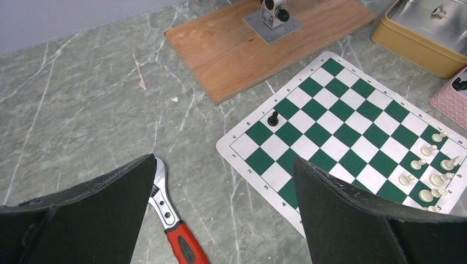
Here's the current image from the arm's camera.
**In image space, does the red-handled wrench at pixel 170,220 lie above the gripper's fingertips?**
No.

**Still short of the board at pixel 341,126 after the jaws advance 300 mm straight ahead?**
no

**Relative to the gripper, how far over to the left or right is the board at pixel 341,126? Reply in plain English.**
My estimate is 201 mm to the right.

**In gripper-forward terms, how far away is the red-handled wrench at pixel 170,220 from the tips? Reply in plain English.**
40 mm more.

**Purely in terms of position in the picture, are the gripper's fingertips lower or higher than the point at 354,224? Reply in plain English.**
The gripper's fingertips are higher in the picture.

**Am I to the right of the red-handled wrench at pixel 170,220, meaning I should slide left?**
yes

